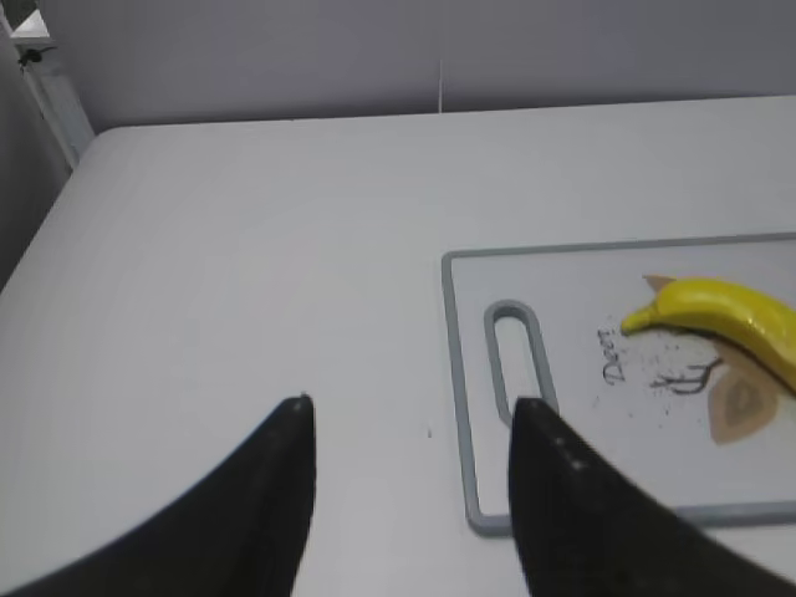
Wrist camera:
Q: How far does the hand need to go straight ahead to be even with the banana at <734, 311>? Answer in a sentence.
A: The fingertips would draw level with the banana at <734, 311> after a forward move of 11.3 in.
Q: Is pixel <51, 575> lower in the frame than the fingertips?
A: Yes.
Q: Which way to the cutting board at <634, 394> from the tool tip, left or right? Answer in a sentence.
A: To reach the cutting board at <634, 394>, the hand has to go right.
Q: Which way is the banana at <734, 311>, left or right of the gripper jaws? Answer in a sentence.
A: To center on the banana at <734, 311>, the arm must translate right.
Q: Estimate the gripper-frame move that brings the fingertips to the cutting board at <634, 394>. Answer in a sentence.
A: The TCP reaches the cutting board at <634, 394> after a tool-frame translation of 6.0 in right, 5.7 in down and 10.2 in forward.
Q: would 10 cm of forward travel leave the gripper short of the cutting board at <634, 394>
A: Yes.
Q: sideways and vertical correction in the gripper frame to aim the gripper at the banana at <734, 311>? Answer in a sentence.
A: To center the banana at <734, 311> on the tool axis, the gripper moves 8.8 in right and 3.7 in down.
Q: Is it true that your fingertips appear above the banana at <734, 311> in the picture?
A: No.
